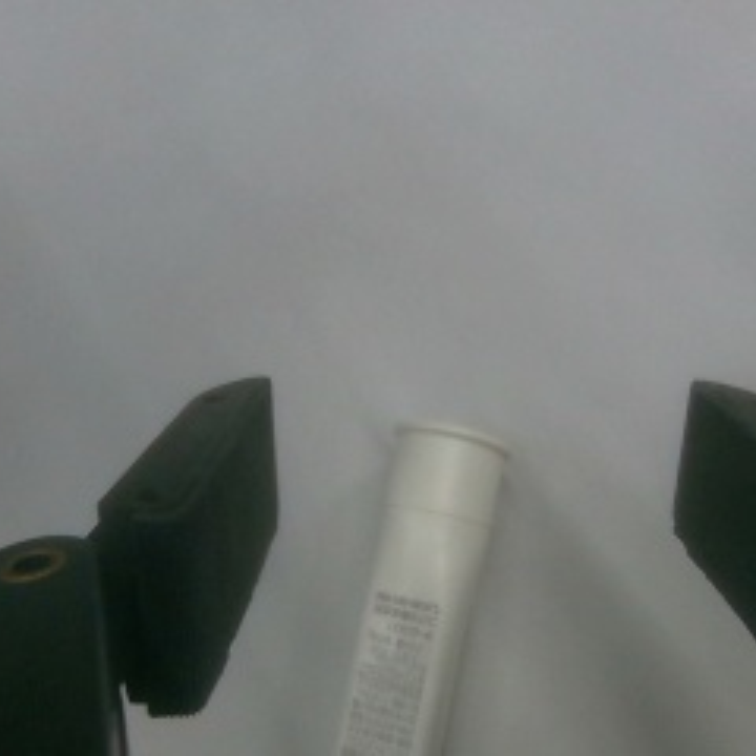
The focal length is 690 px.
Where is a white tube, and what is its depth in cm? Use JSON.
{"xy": [452, 458], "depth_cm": 14.2}
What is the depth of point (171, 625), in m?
0.069
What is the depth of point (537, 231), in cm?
18.5
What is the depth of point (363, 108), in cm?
21.1
